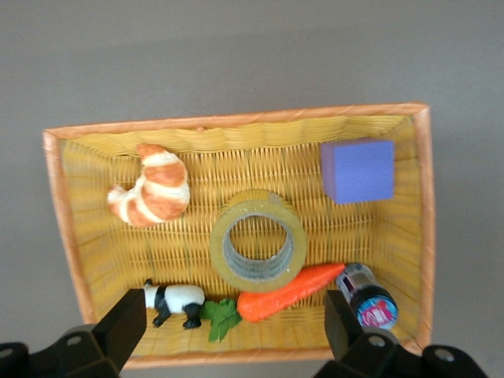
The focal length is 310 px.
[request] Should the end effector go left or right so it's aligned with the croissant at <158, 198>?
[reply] left
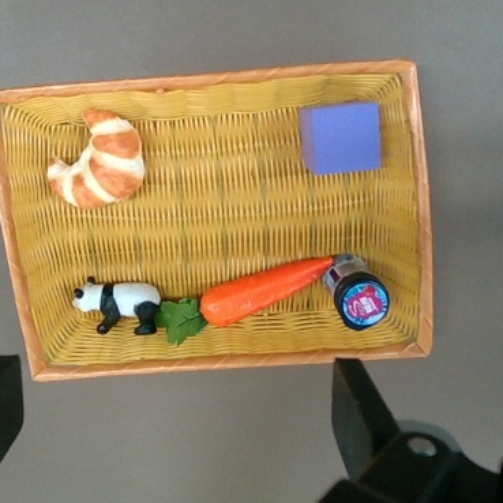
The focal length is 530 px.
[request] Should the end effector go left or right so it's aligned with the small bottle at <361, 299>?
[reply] right
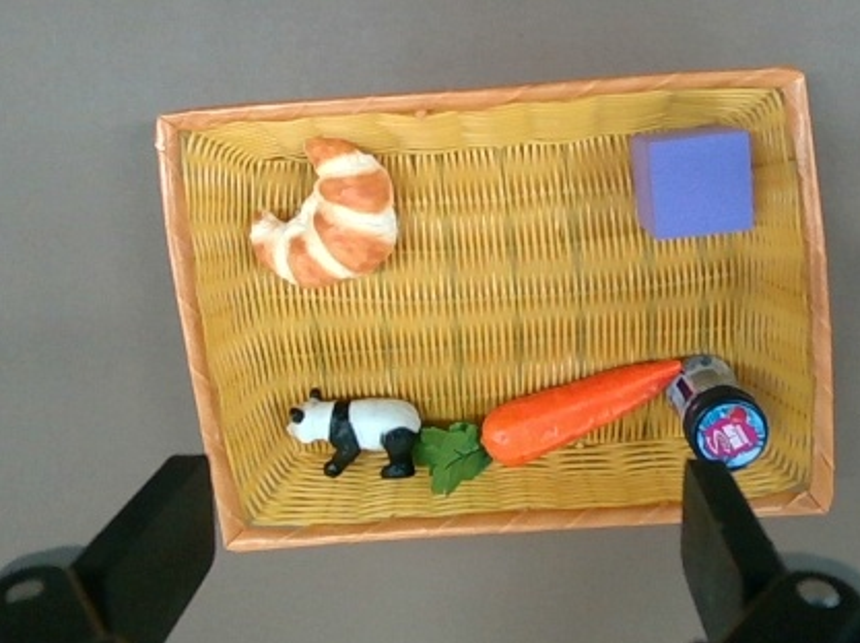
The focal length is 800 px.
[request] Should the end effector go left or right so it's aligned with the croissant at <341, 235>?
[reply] left
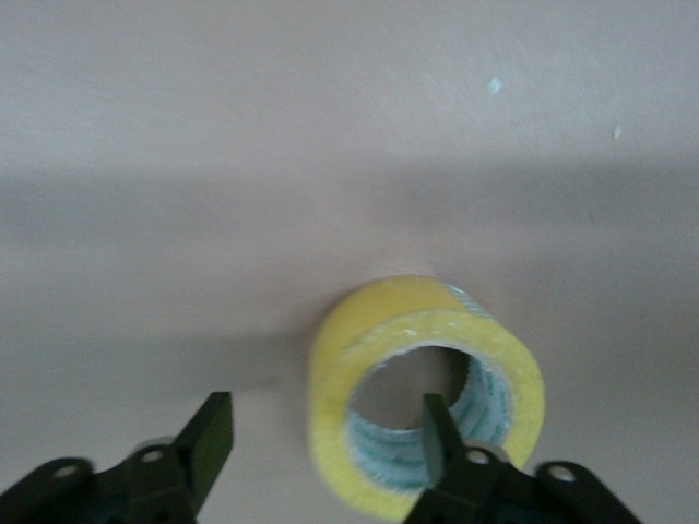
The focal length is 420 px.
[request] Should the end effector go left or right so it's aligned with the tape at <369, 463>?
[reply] right
